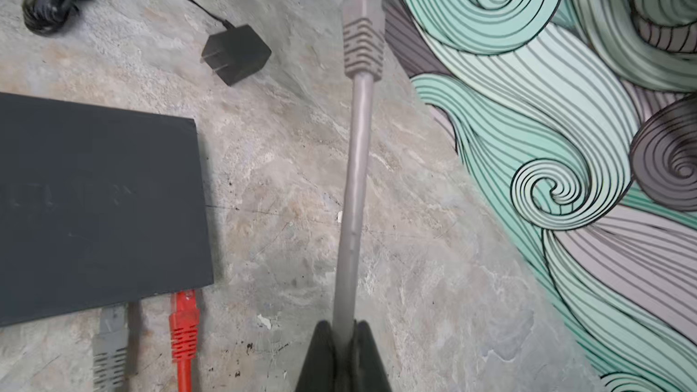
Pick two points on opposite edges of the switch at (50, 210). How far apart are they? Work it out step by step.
True size ~ 10.0 cm
Edges: (50, 99), (50, 316)
Size in the image = 316 - 99 = 217 px
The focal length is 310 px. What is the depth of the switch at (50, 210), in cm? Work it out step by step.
Depth = focal length * true size / size in the image = 310 * 10.0 / 217 = 14.3 cm
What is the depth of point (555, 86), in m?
0.458
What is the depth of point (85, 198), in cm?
15.2
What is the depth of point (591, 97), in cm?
43.6
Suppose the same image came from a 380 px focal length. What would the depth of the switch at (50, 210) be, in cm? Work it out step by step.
Depth = focal length * true size / size in the image = 380 * 10.0 / 217 = 17.5 cm
